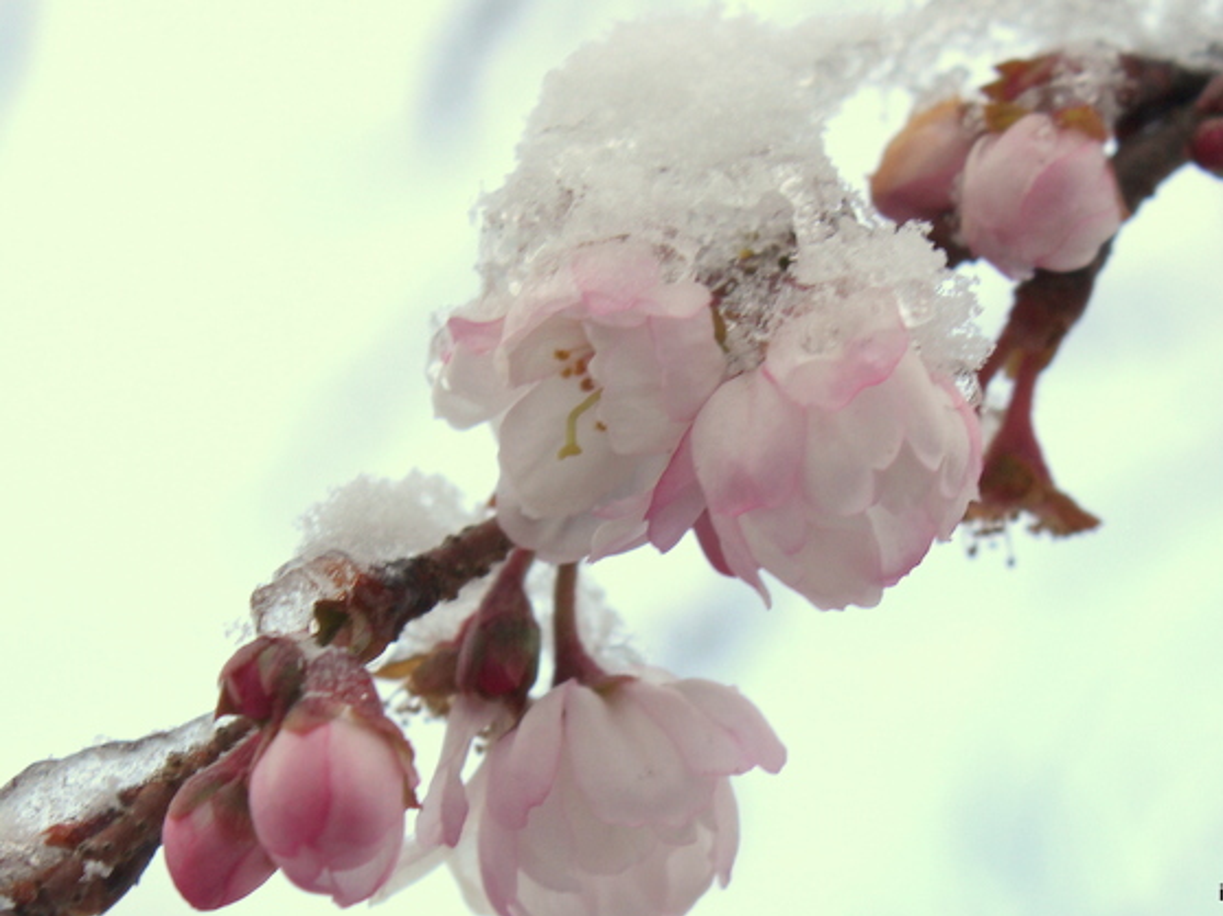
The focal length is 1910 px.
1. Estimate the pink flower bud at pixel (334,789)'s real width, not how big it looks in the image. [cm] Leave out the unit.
1.0
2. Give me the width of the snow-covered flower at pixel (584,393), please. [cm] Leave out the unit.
1.8
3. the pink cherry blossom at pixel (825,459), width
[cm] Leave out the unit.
2.2
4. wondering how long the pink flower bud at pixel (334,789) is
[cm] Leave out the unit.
1.6
